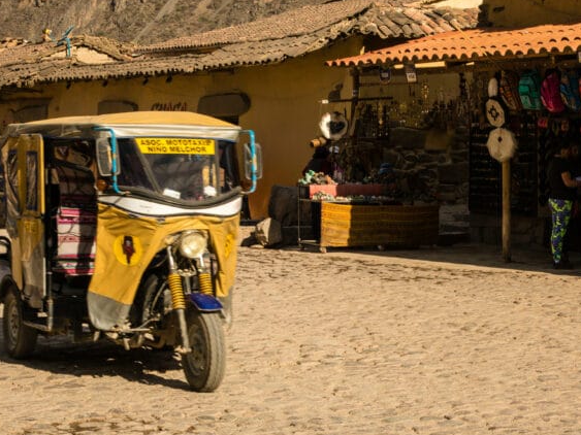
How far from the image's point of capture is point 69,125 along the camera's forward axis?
1009cm

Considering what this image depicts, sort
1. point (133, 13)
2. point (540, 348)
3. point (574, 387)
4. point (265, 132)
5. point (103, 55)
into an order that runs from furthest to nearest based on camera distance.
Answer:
point (133, 13), point (103, 55), point (265, 132), point (540, 348), point (574, 387)

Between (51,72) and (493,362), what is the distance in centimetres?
2208

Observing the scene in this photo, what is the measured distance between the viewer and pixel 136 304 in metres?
9.96

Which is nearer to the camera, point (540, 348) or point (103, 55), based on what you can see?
point (540, 348)

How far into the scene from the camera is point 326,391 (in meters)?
9.47

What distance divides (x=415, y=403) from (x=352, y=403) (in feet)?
1.41

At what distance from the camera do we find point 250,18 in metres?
68.0

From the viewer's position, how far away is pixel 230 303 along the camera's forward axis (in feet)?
33.4

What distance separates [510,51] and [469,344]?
6581 millimetres

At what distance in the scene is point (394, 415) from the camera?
8601 millimetres

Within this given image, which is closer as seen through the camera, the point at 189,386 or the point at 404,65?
the point at 189,386

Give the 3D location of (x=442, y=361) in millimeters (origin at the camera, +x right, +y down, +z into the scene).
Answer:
(1229, 1166, 10656)

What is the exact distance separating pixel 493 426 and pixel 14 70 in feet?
86.6

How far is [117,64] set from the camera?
29794mm

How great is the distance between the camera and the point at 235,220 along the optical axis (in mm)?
10021

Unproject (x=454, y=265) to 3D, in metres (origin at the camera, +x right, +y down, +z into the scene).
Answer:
(2.22, 0.65, 17.80)

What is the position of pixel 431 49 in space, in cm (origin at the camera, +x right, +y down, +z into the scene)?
(201, -239, 1870)

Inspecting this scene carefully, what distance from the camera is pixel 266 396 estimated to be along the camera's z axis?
9303mm

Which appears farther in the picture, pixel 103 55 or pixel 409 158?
pixel 103 55

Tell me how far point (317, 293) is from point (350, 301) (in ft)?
2.76

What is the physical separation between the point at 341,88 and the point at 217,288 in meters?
13.6

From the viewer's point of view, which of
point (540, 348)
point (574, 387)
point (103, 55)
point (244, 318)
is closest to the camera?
point (574, 387)
